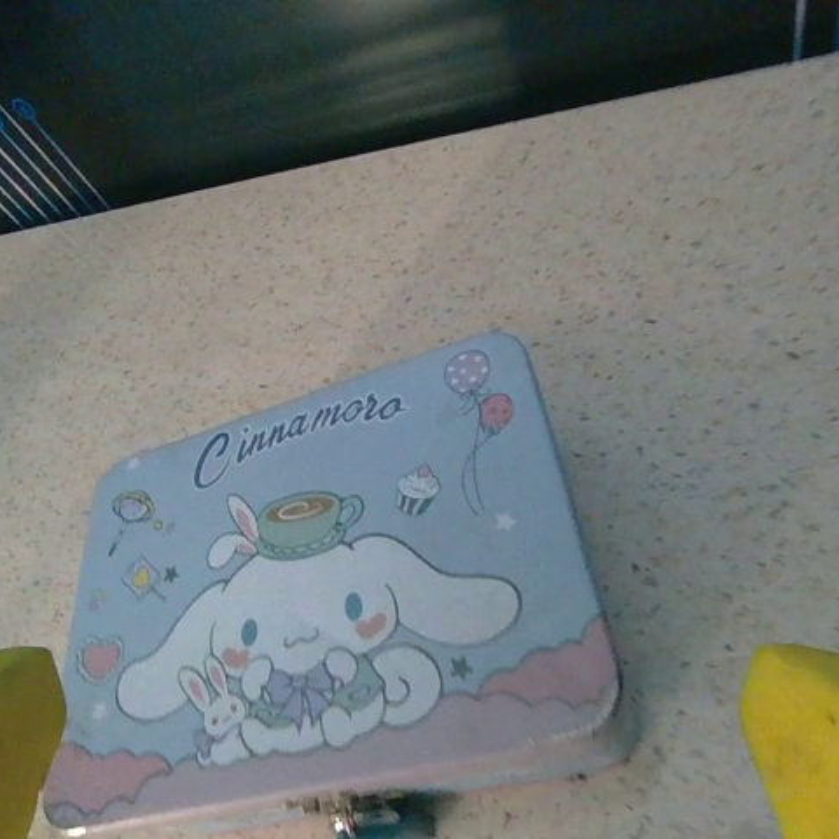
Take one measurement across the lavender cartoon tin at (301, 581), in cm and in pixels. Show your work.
Actual size ≈ 13.0 cm
Edges: (270, 409), (343, 804)
Apparent size = sqrt((343 - 270)^2 + (804 - 409)^2) = 402 px
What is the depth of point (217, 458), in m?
0.25
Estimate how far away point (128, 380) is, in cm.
42.3
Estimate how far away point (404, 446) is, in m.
0.22
